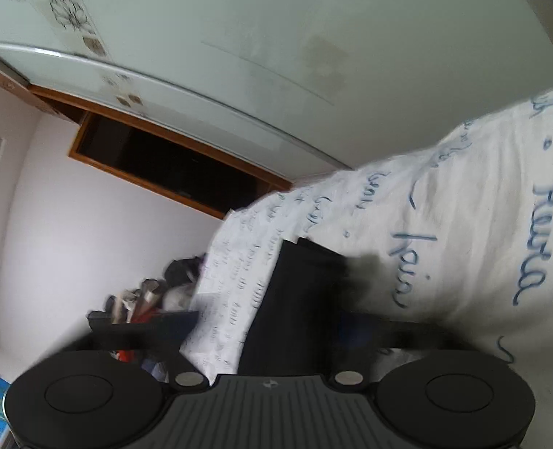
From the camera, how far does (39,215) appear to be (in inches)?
82.32

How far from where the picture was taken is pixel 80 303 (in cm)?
226.6

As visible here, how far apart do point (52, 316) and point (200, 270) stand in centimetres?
190.9

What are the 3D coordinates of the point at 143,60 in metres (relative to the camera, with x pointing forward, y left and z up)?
(0.571, 0.351, 0.448)

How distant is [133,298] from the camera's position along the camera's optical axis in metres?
2.119

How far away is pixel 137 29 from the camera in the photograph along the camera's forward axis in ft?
1.369

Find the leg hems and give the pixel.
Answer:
(309, 268)

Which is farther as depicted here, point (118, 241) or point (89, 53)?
point (118, 241)

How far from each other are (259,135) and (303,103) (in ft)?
1.184

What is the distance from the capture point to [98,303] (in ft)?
7.677

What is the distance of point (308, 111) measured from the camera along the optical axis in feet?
1.929

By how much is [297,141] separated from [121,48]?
1.928ft

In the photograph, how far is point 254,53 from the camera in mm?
432

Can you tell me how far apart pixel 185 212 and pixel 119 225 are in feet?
2.320

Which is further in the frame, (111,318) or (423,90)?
(111,318)

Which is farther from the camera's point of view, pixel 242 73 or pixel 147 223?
pixel 147 223

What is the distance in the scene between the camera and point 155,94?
2.794 ft

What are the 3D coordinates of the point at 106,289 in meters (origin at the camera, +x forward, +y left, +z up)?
(2.372, 1.760, -0.653)
